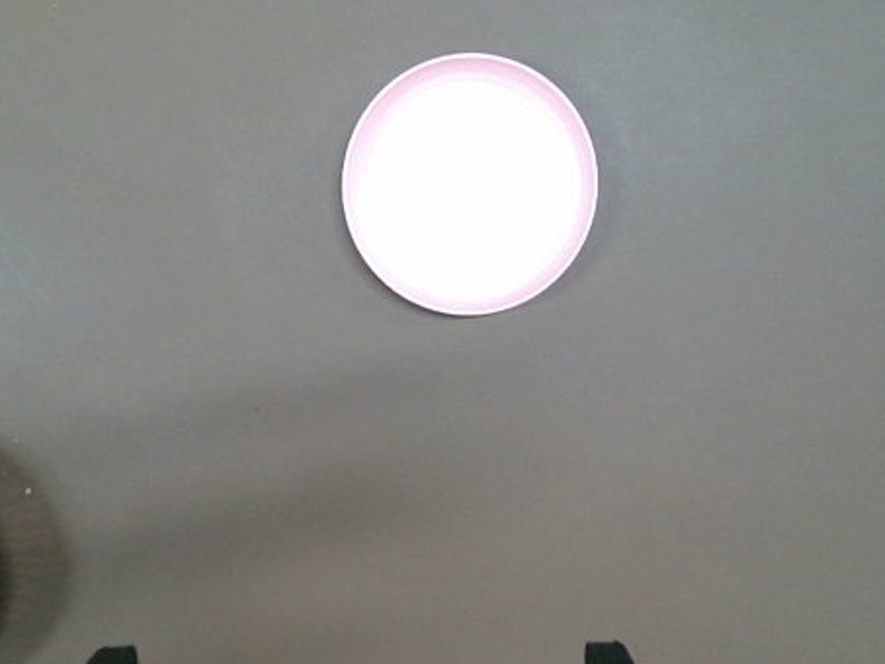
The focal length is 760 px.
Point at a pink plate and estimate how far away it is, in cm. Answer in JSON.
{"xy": [471, 178], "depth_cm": 59.7}
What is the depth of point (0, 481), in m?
0.651
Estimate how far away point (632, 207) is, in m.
0.605
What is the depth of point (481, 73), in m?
0.579
